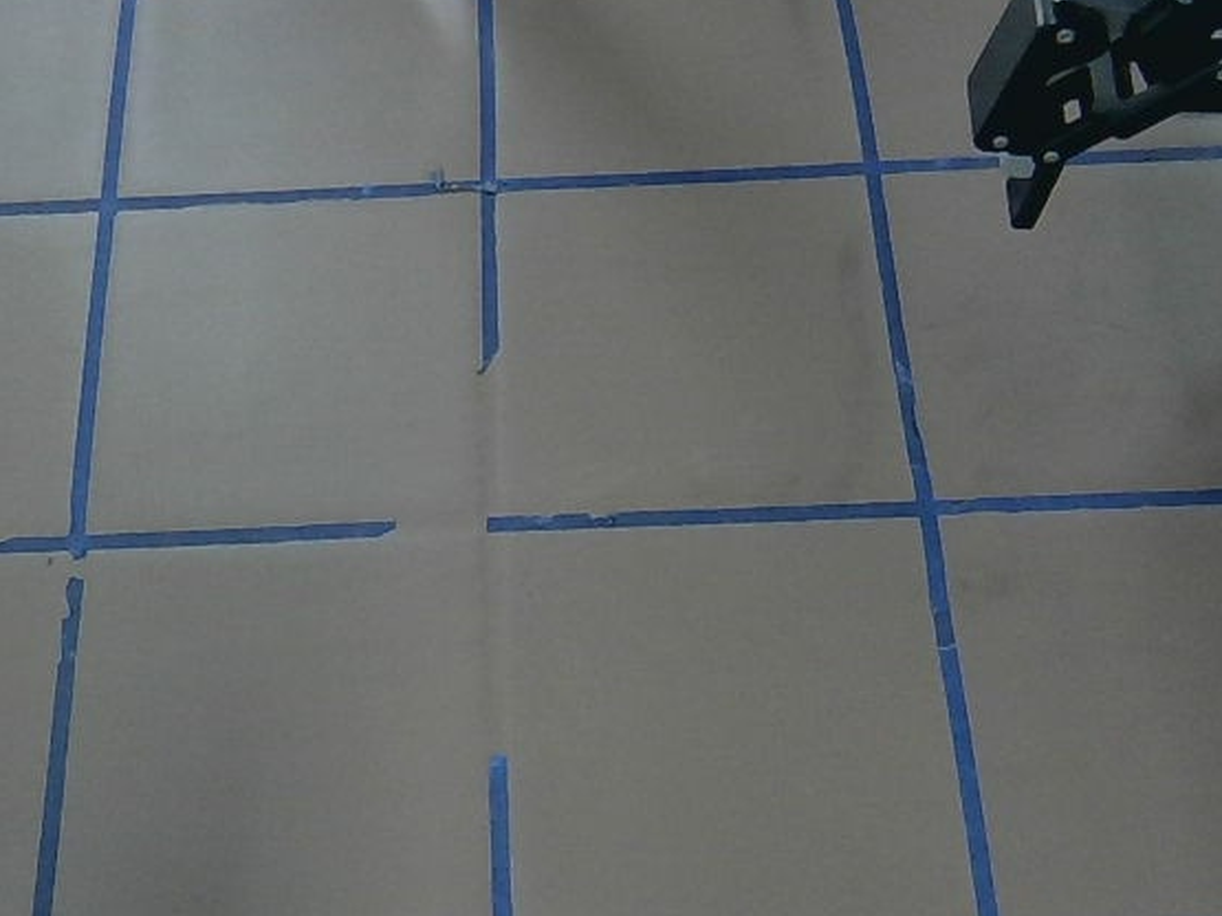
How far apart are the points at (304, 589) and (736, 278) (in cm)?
32.7
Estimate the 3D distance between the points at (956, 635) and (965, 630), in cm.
0.6
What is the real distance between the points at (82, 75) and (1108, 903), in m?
0.810
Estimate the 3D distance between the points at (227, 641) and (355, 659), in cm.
7.4
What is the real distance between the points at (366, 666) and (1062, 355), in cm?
44.9
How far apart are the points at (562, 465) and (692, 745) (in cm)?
18.2
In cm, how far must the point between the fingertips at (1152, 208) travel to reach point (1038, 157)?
6.7
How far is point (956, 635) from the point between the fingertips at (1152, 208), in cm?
34.2
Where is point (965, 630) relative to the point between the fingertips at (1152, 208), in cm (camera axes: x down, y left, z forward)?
16.5, -3.2, 29.8
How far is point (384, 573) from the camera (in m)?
0.873
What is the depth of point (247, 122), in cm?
101.5
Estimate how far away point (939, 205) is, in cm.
95.3
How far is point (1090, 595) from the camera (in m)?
0.846
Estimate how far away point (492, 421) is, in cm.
91.2
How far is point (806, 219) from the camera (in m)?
0.954
